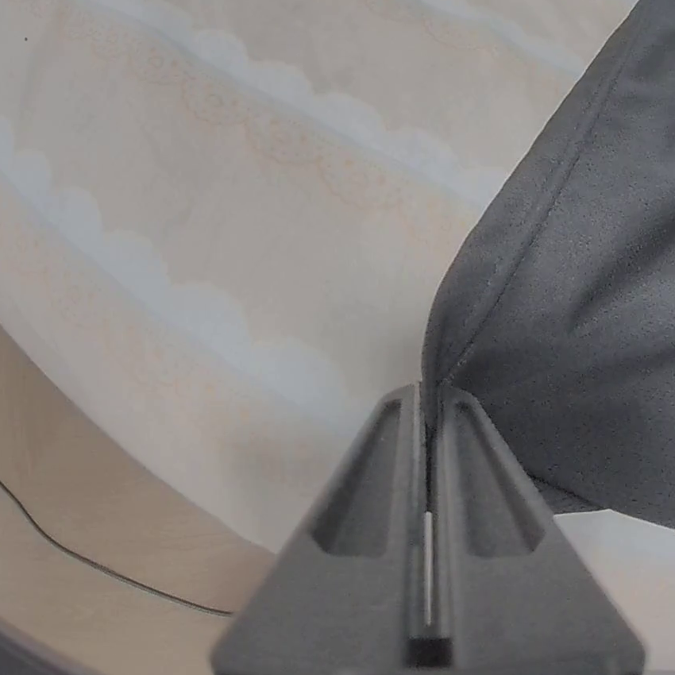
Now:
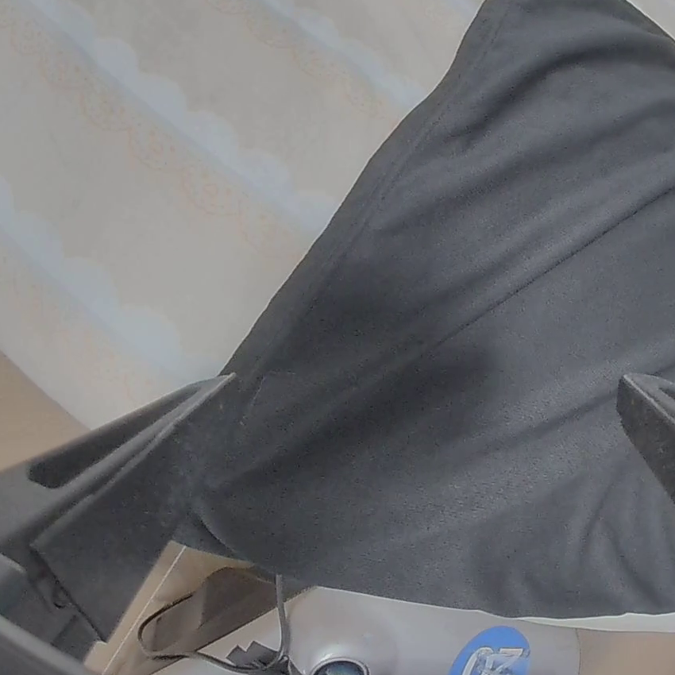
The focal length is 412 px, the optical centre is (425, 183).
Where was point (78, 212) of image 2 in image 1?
[187, 224]
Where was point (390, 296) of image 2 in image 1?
[608, 285]
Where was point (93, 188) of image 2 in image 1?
[205, 193]
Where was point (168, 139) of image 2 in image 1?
[296, 127]
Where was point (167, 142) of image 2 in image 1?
[296, 131]
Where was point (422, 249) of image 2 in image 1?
[628, 223]
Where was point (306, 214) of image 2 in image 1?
[485, 197]
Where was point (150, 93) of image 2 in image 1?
[266, 80]
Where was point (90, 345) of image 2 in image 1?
[213, 399]
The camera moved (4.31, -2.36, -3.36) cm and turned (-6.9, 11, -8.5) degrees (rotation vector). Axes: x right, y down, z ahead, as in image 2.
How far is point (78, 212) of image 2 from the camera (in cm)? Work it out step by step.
Match in image 1: (187, 224)
Lens distortion: too large to triangulate
Depth: about 13.0 cm
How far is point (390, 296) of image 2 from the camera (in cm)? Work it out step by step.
Match in image 1: (608, 285)
Lens distortion: too large to triangulate
Depth: about 16.5 cm
